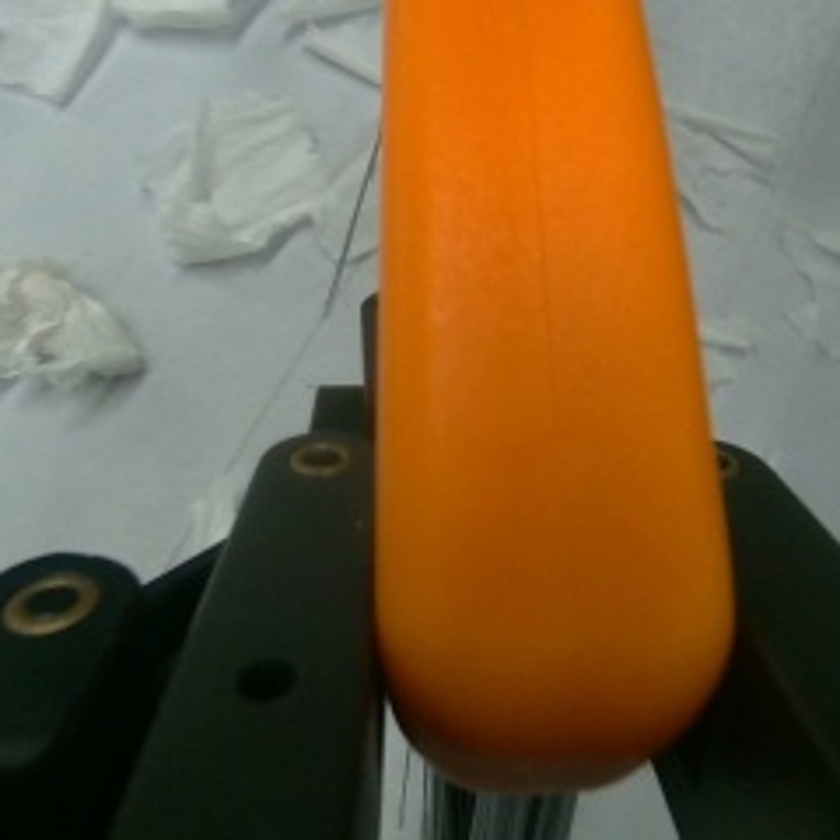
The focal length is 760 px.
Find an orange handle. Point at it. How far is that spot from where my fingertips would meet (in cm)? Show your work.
Where the fingertips would meet: pixel (453, 387), depth ≈ 10.8 cm
Orange handle: pixel (558, 610), depth ≈ 6.1 cm
Ahead = object depth − fingertip depth = 6.1 − 10.8 = -4.7 cm
Right of the fingertips ≈ 0.6 cm
Down from the fingertips ≈ 2.0 cm
Distance = √(ahead² + right² + down²) = √((-4.7)² + 0.6² + 2.0²) = 5.1 cm
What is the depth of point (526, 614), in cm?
6.2
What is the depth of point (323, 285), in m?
0.201
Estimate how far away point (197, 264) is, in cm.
20.2
